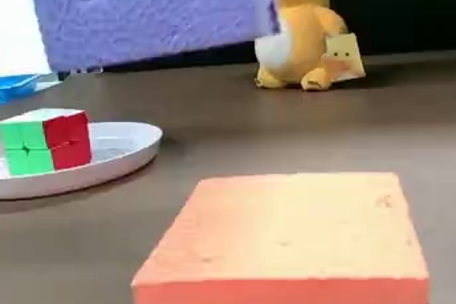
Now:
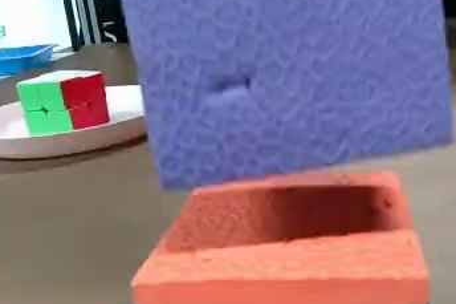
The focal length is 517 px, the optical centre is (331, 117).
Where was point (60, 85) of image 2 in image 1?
[42, 124]
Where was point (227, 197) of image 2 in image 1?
hidden
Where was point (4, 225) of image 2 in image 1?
out of view
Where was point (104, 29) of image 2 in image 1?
hidden
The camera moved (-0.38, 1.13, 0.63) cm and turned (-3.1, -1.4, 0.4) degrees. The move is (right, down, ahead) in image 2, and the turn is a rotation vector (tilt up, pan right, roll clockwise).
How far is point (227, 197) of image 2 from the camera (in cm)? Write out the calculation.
Same point in image 1: hidden, so can't triangulate
Depth ≈ 12.9 cm
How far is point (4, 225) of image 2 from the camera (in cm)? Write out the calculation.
Same point in image 1: out of view, so can't triangulate
Depth ≈ 28.7 cm
